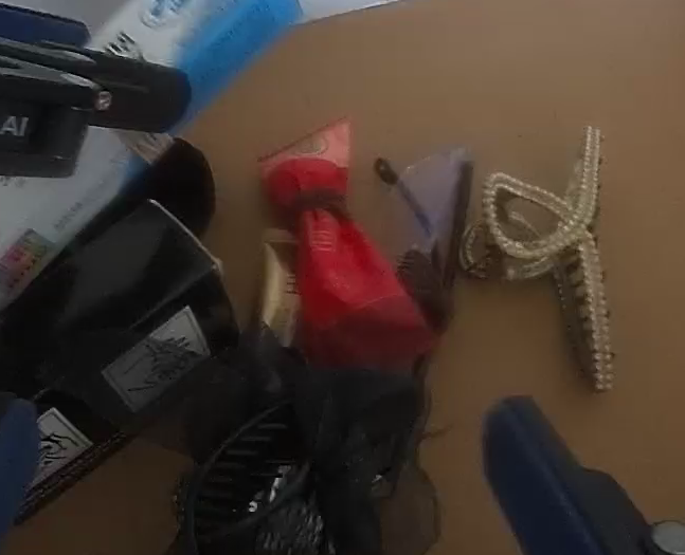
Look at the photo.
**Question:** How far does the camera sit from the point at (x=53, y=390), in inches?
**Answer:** 6.2in

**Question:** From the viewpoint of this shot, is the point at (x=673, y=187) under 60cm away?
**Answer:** yes

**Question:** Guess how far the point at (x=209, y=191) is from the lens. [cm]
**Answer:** 25.3cm

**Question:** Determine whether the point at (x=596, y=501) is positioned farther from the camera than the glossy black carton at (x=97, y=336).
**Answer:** no

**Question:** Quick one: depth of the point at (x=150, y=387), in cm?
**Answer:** 18.2cm

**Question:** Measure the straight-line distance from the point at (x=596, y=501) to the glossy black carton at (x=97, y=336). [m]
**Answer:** 0.126m

